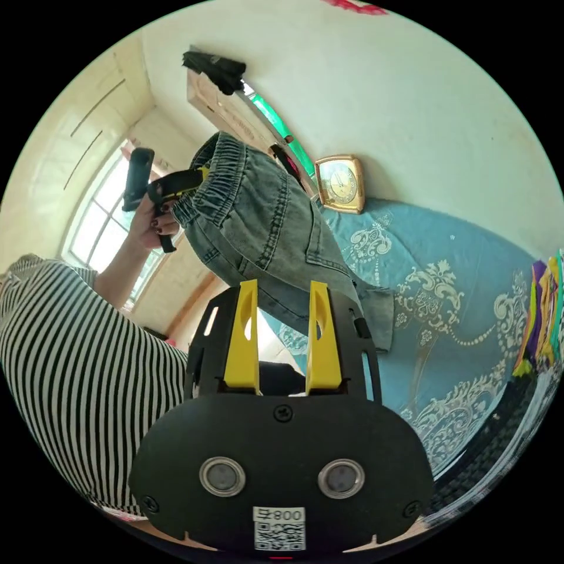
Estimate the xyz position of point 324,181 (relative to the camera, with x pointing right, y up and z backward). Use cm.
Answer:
(25.4, 67.9, -91.8)

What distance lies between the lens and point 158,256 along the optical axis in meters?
2.403

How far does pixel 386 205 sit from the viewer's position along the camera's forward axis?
723 millimetres

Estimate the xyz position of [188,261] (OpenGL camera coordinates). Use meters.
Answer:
(-1.686, 0.442, -2.599)

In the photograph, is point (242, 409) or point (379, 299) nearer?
point (242, 409)

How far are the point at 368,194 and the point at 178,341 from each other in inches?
135.51

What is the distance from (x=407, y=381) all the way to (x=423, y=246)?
1.669 feet

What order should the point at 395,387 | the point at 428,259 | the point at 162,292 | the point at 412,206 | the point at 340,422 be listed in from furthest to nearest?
the point at 162,292
the point at 412,206
the point at 428,259
the point at 395,387
the point at 340,422

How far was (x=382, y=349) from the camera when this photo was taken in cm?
45.2

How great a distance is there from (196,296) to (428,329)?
11.080 ft

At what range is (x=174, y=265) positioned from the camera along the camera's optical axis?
2497 mm

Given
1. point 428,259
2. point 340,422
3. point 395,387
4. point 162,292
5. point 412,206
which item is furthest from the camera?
point 162,292

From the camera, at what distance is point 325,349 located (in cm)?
7.1

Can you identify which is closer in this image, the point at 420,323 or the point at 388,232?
the point at 420,323

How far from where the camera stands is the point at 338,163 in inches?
28.97

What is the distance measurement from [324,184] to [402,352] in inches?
39.94

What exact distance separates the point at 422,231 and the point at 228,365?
2.696ft

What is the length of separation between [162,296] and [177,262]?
80.0cm

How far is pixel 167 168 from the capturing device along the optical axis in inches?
73.81

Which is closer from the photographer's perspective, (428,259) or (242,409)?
(242,409)

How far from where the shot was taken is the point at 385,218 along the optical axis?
0.692 metres

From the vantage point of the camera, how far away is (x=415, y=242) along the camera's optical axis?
1.773 ft

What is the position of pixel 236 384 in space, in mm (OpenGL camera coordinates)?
(-20, -40, -58)
